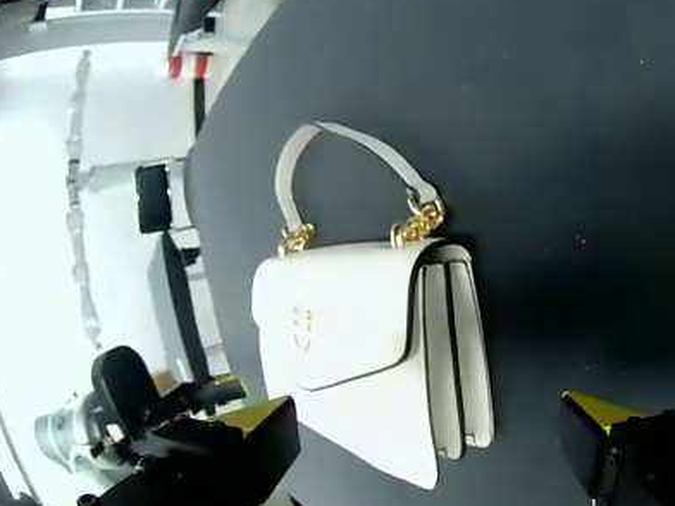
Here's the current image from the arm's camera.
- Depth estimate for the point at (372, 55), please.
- 234 millimeters
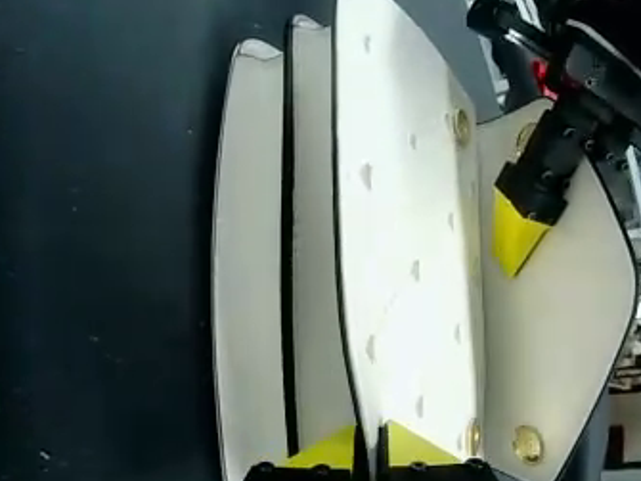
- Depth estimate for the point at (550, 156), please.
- 142 millimeters
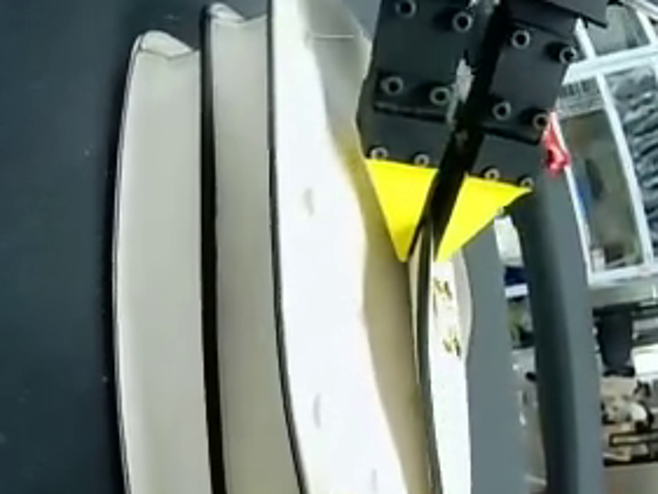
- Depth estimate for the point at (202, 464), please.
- 127 millimeters
